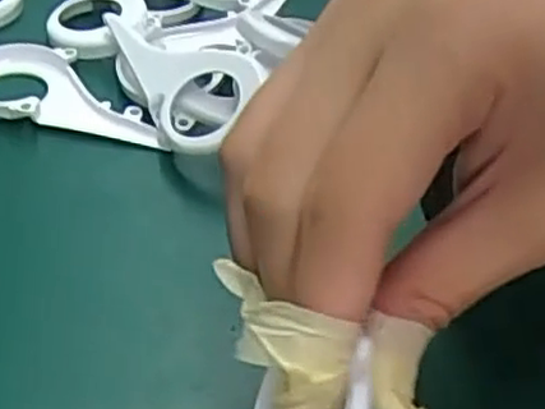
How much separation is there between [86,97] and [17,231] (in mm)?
61

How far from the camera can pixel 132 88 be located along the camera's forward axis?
34.3cm

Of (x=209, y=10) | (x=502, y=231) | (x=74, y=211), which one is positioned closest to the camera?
(x=502, y=231)

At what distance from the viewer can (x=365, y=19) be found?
0.583 feet

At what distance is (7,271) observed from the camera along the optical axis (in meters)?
0.33

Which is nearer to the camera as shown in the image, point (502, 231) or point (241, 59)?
point (502, 231)

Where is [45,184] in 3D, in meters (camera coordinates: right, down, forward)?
(-0.085, -0.007, 0.316)

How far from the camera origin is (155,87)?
1.075 ft

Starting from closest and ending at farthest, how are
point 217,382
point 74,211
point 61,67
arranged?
point 217,382
point 74,211
point 61,67

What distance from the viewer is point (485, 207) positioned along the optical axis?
0.19 meters

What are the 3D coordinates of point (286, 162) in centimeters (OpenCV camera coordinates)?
(0.3, -0.9, 18.0)

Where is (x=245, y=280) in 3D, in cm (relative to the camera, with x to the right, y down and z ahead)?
(-0.6, 1.6, 19.0)

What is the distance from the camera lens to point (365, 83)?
0.571ft

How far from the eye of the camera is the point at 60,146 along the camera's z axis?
1.067 ft

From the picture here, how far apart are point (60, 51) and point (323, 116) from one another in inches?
8.26

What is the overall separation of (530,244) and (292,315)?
58mm

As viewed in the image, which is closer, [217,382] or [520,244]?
[520,244]

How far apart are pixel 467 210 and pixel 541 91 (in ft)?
0.10

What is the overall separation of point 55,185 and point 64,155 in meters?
0.01

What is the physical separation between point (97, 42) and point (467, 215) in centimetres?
21.7

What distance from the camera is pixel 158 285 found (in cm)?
32.6

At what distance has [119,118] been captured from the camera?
1.097ft

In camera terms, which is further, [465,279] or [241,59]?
[241,59]
